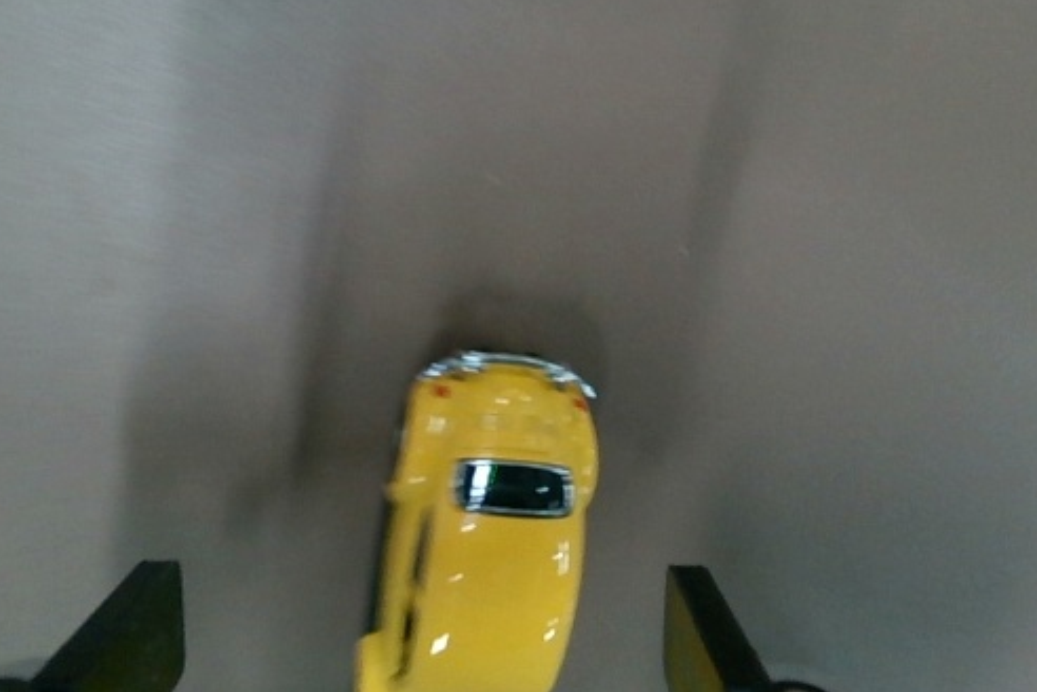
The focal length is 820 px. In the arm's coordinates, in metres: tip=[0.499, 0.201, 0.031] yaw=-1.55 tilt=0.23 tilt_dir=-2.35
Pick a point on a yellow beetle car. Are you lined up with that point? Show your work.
Yellow beetle car: at (460, 652)
Going straight down, the gripper lands at: (423, 556)
Error right in the picture ≈ 0.008 m
Error up in the picture ≈ -0.022 m
Picture right, in the arm's axes = (cos(yaw), sin(yaw)) = (cos(-1.55), sin(-1.55)) = (0.021, -1.000)
Picture up, in the arm's axes = (-sin(yaw), cos(yaw)) = (1.000, 0.021)
Move = error right × picture right + error up × picture up = 0.008 × (0.021, -1.000) + (-0.022) × (1.000, 0.021) = (-0.022, -0.008) m
Goal = tip + move = (0.499, 0.201) + (-0.022, -0.008) = (0.477, 0.193) m
Distance to move = √((-0.022)² + (-0.008)²) = 0.023 m
Lined up (within 0.02 m)? 0.023 ≥ 0.02, so no
